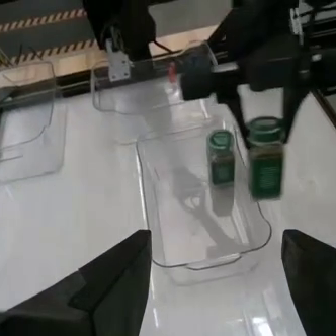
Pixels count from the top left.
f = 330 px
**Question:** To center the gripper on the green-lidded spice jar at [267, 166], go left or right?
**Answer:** Right, as far as I can tell.

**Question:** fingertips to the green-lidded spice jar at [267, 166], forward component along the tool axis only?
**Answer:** Estimated 29.5 centimetres.

